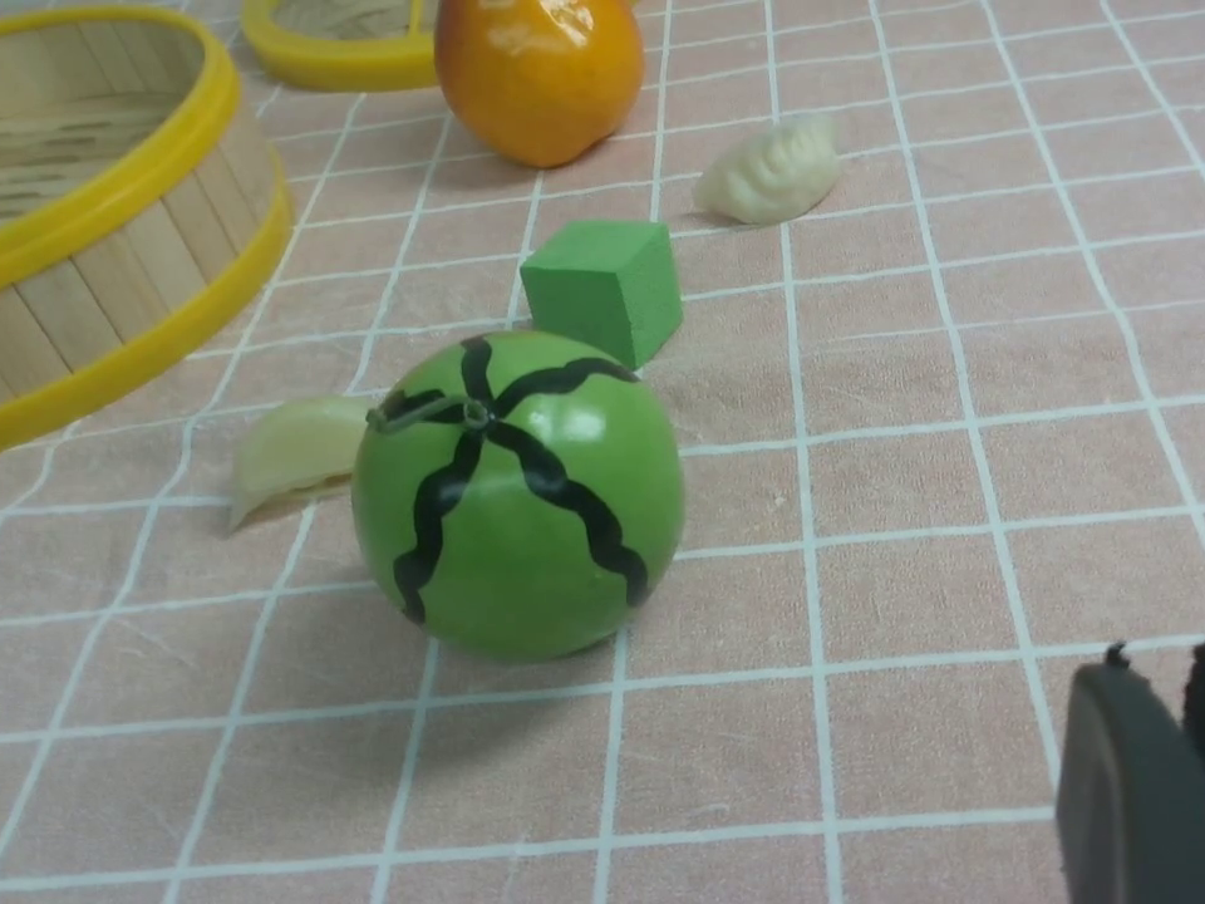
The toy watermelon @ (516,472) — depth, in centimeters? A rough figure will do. 23 cm
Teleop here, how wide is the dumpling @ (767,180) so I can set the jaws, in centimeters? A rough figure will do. 3 cm
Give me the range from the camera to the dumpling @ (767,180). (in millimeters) 402 mm
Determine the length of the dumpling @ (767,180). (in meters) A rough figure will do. 0.05 m
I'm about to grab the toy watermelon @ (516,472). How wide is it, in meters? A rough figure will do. 0.07 m
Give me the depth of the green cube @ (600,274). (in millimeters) 335 mm
